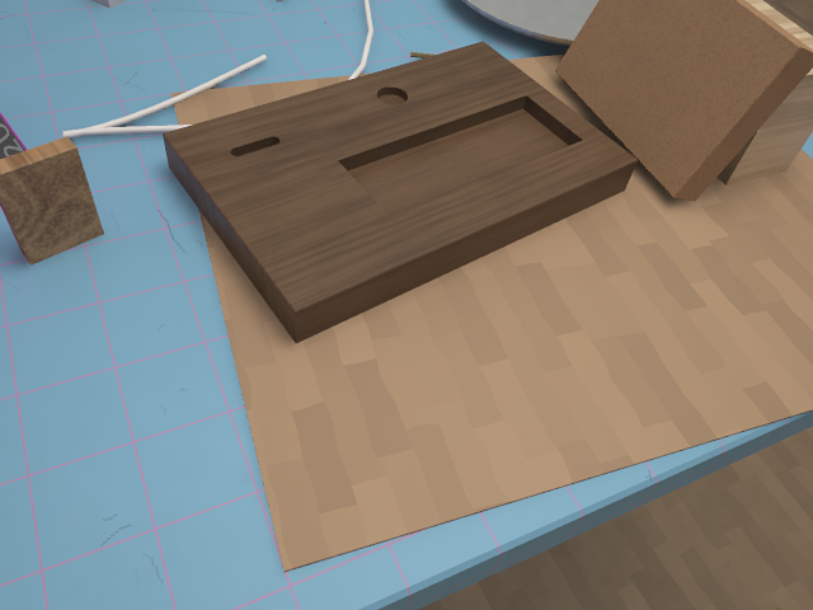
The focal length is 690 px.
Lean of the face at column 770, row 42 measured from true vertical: 21°
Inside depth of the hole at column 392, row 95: 5 mm
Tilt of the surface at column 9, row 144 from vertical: 23°
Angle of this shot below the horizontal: 50°
